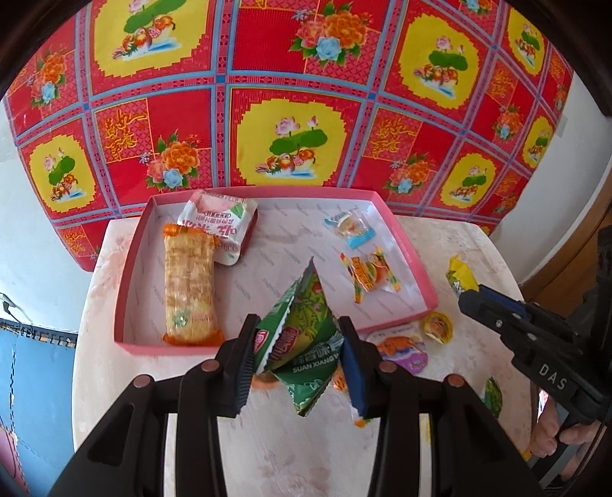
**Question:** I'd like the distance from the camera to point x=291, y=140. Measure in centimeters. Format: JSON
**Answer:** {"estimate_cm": 21.9}

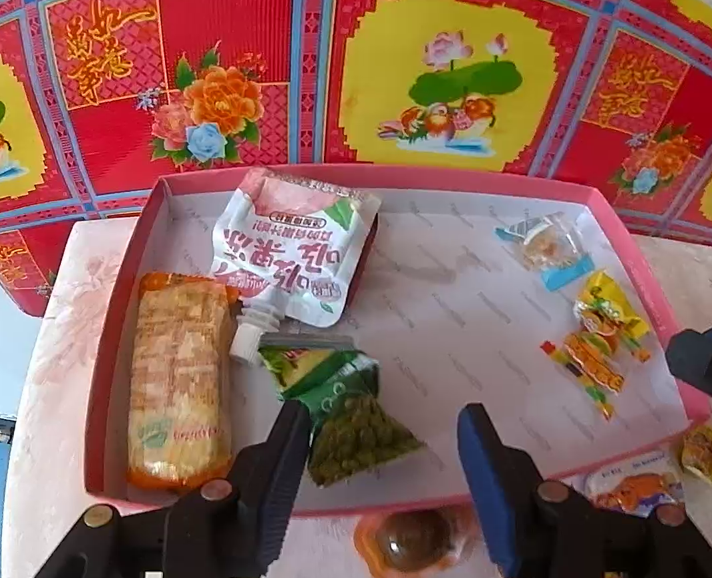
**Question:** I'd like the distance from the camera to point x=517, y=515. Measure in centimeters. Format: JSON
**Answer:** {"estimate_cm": 6.7}

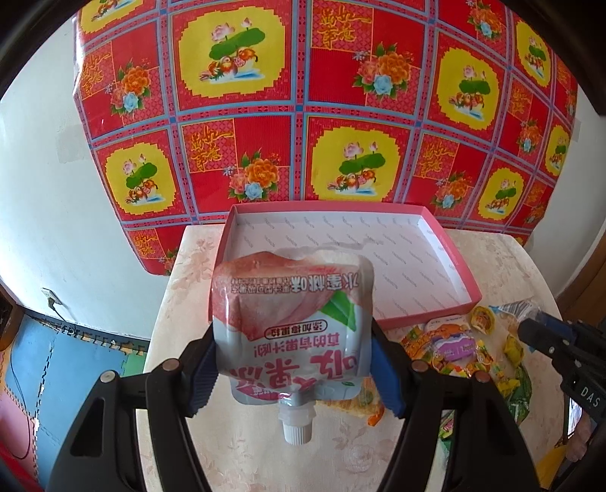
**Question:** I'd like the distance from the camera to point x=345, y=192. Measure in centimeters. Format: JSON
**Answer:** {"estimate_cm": 29.1}

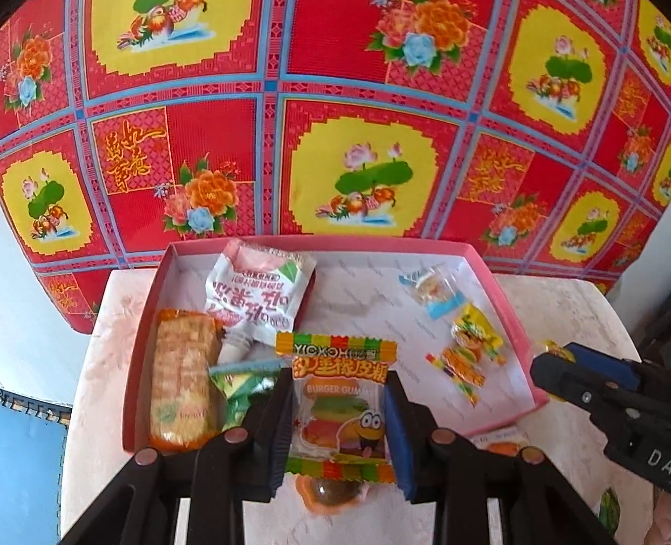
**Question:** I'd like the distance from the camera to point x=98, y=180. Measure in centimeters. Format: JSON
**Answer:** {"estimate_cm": 17.9}

